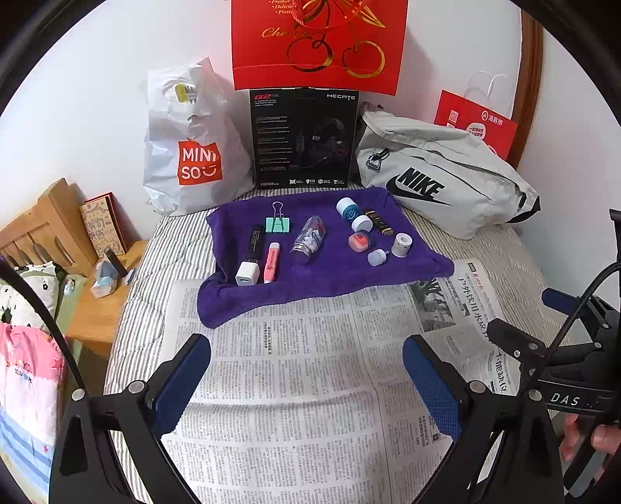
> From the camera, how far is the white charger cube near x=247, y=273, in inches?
12.8
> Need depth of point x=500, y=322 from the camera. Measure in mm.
124
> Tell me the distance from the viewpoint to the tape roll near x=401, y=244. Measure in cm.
36.7
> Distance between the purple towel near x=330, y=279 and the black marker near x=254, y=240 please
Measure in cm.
15.2
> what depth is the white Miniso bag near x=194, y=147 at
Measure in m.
0.342
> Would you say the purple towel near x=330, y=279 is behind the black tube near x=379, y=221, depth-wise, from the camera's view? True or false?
False
